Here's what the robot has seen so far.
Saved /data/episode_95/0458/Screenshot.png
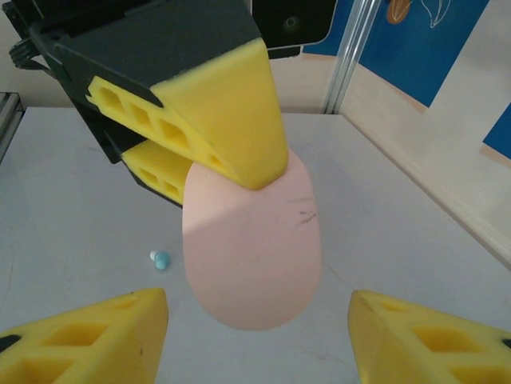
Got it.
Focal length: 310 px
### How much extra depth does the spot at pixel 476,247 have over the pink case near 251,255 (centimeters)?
Roughly 40.8 cm farther from the camera.

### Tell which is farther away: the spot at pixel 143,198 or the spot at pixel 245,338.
My answer is the spot at pixel 143,198.

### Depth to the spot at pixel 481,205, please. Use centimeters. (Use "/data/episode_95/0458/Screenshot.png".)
Approximately 51.8 cm.

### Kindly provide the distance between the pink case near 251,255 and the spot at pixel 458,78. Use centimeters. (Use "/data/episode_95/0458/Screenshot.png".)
About 62.1 cm, straight-line.

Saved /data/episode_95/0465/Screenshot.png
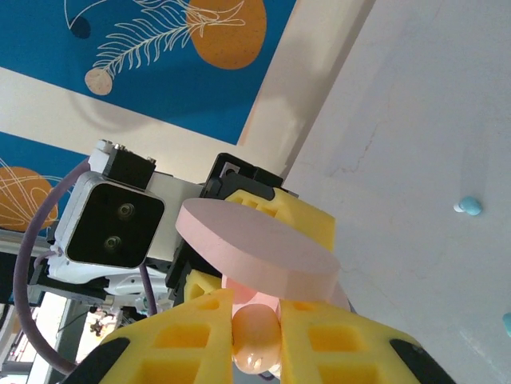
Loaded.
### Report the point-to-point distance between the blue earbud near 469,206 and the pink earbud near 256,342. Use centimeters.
It's about 33.3 cm.

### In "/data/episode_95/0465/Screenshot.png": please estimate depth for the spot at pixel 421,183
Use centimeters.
39.8 cm or so.

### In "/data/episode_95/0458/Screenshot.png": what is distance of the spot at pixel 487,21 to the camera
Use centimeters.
It's about 49.7 cm away.

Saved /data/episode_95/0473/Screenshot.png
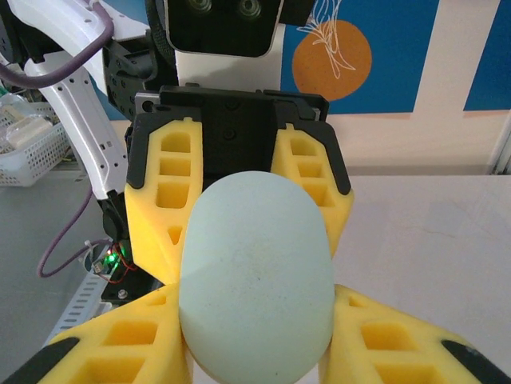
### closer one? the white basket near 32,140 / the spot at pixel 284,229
Should be the spot at pixel 284,229.

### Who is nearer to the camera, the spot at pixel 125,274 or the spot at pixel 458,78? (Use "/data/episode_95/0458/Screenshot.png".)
The spot at pixel 125,274 is closest.

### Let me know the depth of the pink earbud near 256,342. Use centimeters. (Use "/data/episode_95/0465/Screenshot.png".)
Roughly 8.3 cm from the viewpoint.

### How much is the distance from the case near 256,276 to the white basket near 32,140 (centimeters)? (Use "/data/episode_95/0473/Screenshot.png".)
About 87.5 cm.

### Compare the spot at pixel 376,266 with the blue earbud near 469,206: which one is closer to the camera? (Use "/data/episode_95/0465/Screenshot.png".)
The closer one is the blue earbud near 469,206.

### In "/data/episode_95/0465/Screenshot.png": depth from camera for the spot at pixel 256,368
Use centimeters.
8.5 cm.

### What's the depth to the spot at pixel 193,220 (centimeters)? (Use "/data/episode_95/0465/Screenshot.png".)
Roughly 9.0 cm from the viewpoint.

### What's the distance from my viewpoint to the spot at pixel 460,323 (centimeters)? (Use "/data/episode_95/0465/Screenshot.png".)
Looks like 31.4 cm.

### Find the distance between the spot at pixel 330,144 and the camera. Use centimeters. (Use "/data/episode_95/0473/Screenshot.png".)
It's 13.0 cm away.

